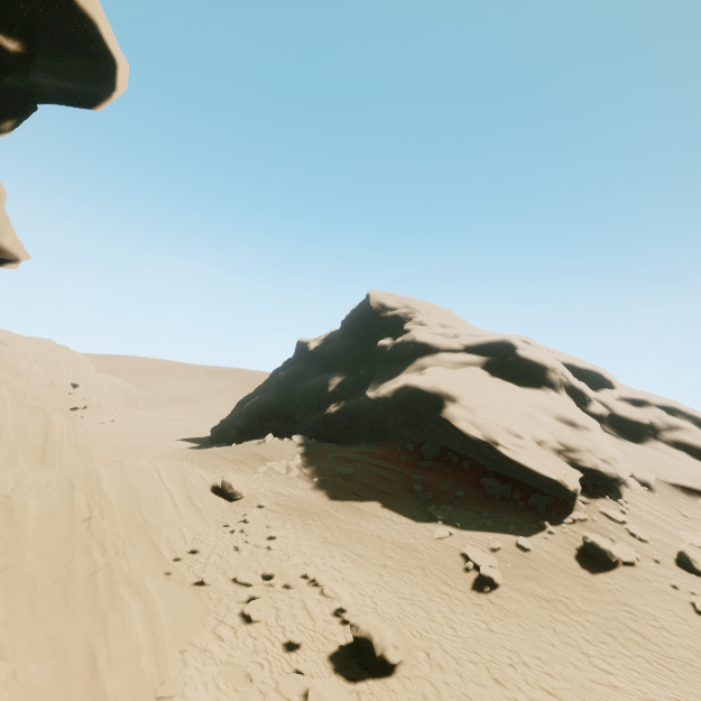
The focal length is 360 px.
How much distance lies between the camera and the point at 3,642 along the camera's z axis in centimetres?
643

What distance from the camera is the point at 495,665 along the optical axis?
9.66 meters

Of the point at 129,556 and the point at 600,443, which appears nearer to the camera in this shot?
the point at 129,556

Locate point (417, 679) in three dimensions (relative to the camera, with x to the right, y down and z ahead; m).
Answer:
(1.67, 8.12, 8.90)

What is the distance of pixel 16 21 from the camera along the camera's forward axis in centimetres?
590

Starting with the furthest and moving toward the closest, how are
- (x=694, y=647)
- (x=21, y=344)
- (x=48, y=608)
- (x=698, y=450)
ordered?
(x=21, y=344) → (x=698, y=450) → (x=694, y=647) → (x=48, y=608)

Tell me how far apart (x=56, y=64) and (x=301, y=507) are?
19.3 meters

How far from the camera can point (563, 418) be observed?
937 inches

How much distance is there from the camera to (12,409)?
13.0 metres

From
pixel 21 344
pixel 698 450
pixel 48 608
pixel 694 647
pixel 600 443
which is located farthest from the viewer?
pixel 21 344

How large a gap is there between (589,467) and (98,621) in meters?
22.7

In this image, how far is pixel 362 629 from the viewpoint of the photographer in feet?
30.6

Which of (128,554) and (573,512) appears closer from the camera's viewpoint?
(128,554)

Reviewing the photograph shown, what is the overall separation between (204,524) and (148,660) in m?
9.14

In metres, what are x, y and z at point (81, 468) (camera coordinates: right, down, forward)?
(-11.21, 4.90, 14.97)

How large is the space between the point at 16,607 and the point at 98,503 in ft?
25.8

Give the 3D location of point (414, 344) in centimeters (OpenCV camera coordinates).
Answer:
(617, -57, 3450)

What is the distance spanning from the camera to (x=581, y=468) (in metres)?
20.4

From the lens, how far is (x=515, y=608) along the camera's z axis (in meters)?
12.3

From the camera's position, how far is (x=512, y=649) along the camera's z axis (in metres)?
10.4

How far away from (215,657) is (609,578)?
577 inches

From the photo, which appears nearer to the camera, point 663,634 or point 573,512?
point 663,634

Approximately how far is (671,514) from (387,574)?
18110 millimetres
